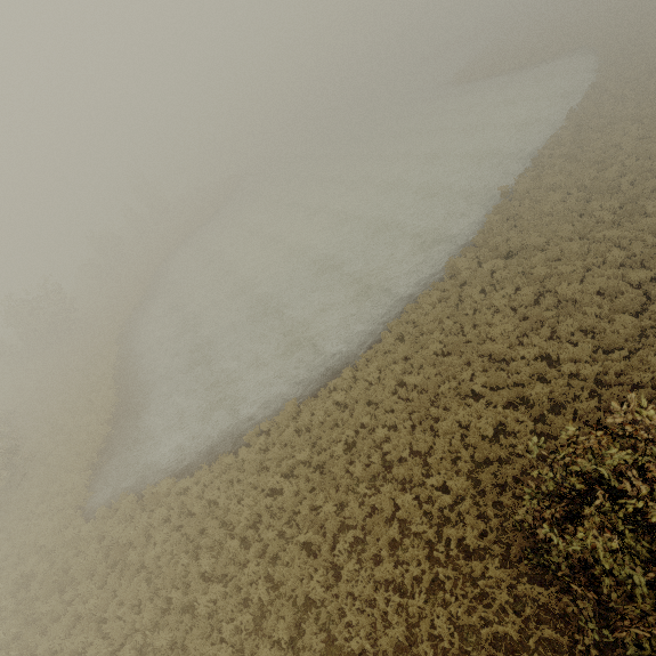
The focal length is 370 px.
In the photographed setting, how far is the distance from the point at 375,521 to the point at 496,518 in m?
3.30

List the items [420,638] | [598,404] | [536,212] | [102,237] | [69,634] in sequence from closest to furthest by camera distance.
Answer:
1. [420,638]
2. [598,404]
3. [69,634]
4. [536,212]
5. [102,237]

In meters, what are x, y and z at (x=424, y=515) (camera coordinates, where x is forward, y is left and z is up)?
(10.69, -2.85, -5.50)

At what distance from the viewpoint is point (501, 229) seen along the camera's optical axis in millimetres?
19201

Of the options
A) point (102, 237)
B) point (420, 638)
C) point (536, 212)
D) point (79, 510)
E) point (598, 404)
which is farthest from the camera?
point (102, 237)

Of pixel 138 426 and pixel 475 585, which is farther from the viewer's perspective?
pixel 138 426

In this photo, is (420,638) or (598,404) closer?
(420,638)

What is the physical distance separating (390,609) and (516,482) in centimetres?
481

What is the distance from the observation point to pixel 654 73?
24763 millimetres

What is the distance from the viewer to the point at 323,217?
109 feet

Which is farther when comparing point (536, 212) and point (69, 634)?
point (536, 212)

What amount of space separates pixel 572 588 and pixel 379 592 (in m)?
4.94

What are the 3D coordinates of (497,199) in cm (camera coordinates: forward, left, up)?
(2234, -1034, 786)

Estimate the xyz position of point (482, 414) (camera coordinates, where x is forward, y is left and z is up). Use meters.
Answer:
(11.98, -5.05, -2.85)

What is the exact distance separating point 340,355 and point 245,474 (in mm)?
6827

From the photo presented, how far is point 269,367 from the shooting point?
1952 centimetres

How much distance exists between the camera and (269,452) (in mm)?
13875

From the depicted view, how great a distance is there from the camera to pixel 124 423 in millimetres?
20839

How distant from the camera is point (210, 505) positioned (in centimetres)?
1408

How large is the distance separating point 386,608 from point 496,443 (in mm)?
5339
